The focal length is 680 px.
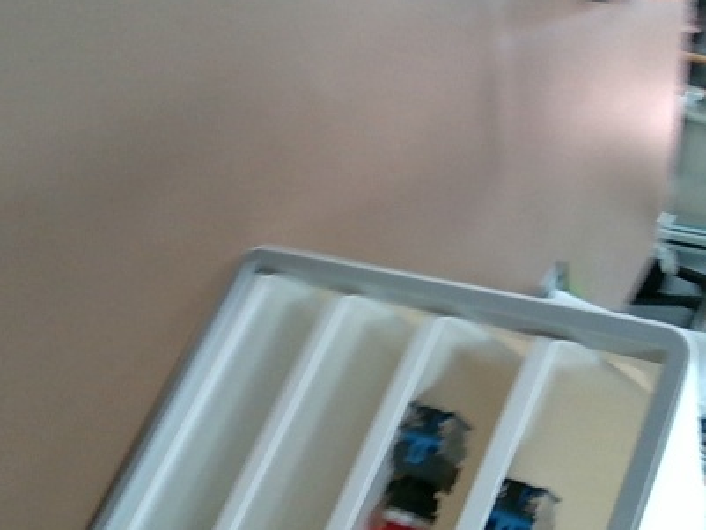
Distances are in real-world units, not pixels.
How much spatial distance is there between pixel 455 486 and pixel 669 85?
114.3 cm

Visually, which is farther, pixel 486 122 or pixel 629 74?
pixel 629 74

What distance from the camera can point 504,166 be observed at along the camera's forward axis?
76.8cm

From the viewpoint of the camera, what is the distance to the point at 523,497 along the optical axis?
0.313 meters

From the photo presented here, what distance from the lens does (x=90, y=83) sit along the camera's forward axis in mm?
360

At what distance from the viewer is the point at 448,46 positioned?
62.5 centimetres

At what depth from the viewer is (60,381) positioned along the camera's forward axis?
37.5 cm

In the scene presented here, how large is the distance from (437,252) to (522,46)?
247 mm

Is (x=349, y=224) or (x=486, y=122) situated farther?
(x=486, y=122)

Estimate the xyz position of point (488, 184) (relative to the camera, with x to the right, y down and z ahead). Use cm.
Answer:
(14.8, -8.7, 74.9)

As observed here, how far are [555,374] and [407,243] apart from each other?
0.304 metres

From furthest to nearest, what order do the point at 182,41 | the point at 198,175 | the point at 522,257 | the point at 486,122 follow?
the point at 522,257
the point at 486,122
the point at 198,175
the point at 182,41

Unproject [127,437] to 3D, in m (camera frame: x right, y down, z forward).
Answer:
(-0.139, 0.107, 0.419)

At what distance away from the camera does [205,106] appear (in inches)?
16.56

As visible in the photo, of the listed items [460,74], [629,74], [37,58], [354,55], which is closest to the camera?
[37,58]

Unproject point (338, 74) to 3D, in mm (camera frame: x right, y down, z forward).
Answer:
(-10, -138, 512)

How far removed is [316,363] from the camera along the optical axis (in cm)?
40.4

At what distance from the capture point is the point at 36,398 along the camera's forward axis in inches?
14.40

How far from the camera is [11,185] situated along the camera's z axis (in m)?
0.336

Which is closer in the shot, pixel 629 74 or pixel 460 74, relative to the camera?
pixel 460 74

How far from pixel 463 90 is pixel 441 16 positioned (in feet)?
0.265

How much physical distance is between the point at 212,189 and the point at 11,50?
140mm

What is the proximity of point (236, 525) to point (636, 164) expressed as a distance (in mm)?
1050
